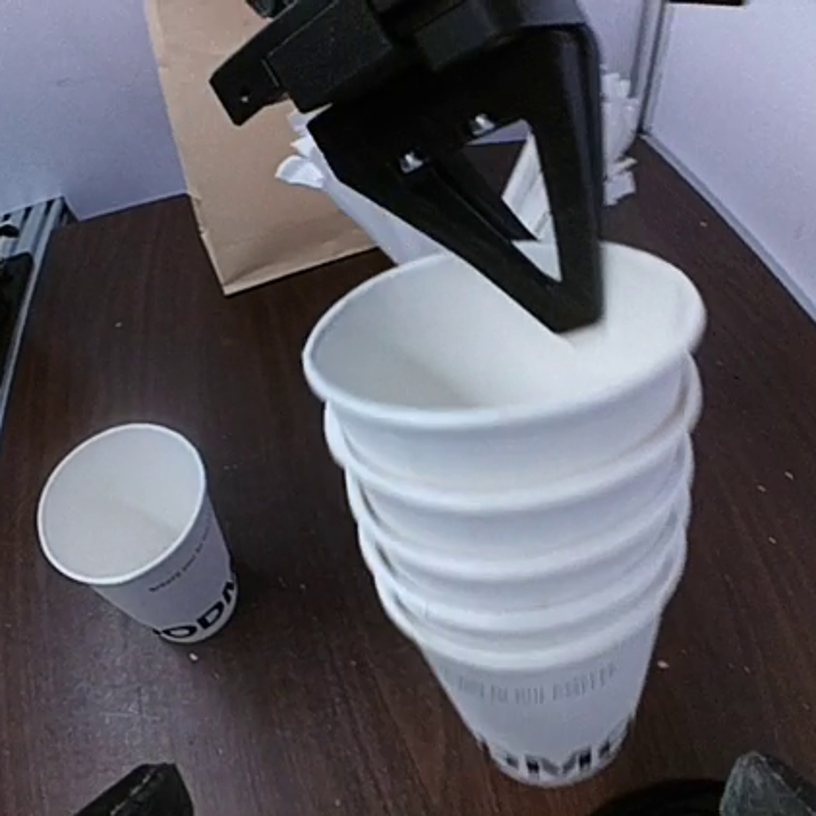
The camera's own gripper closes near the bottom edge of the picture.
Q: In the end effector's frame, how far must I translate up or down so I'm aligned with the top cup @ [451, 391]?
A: 1.2 in up
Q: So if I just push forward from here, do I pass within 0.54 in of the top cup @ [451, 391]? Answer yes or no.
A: No
